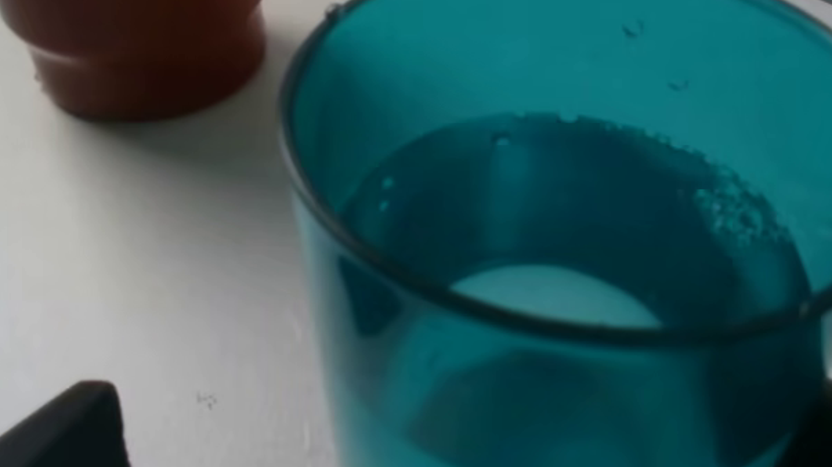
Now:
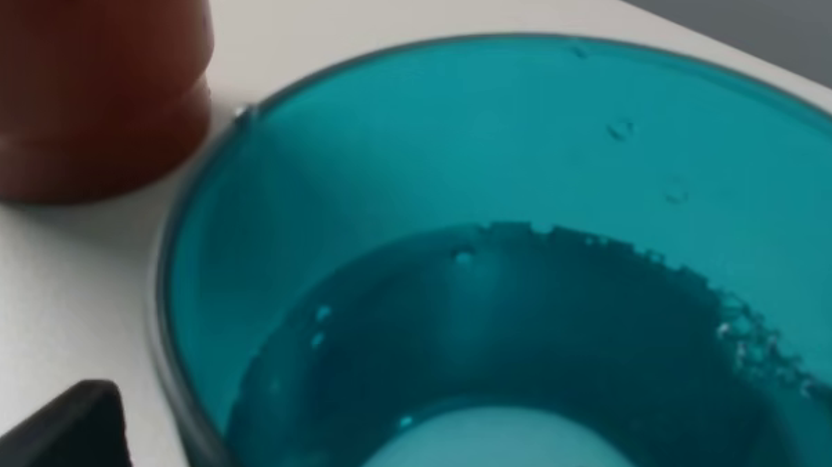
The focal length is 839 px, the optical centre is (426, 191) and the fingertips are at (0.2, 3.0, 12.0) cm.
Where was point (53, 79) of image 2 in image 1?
[128, 6]
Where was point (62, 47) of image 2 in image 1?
out of view
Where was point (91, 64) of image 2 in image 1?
out of view
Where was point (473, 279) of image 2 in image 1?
[510, 161]
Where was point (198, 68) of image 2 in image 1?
out of view
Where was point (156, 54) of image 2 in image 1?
out of view
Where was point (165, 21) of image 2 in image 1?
out of view
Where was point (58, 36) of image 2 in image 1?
out of view
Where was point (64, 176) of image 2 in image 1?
[140, 95]
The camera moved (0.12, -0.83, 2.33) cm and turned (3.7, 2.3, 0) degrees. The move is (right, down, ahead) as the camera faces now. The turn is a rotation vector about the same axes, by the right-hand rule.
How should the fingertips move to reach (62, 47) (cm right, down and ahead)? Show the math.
Match in image 1: out of view, so can't triangulate
Depth by eye: about 19.8 cm
Right of the camera = (x - centre x) * depth / focal length = (62 - 426) * 19.8 / 839 = -8.6 cm
Down from the camera = (y - centre y) * depth / focal length = (47 - 191) * 19.8 / 839 = -3.4 cm
Offset = (right, down, depth) - fingertips = (-8.6, -3.4, 19.8) - (0.2, 3.0, 12.0) = (-8.8, -6.4, 7.8) cm
Would closing now pinch that exact spot? no
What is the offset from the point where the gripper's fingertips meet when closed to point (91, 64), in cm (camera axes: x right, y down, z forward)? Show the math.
Match in image 1: out of view, so can't triangulate
Depth by eye: about 20.4 cm
Right of the camera = (x - centre x) * depth / focal length = (91 - 426) * 20.4 / 839 = -8.1 cm
Down from the camera = (y - centre y) * depth / focal length = (64 - 191) * 20.4 / 839 = -3.1 cm
Offset = (right, down, depth) - fingertips = (-8.1, -3.1, 20.4) - (0.2, 3.0, 12.0) = (-8.3, -6.1, 8.4) cm
Would closing now pinch that exact spot? no
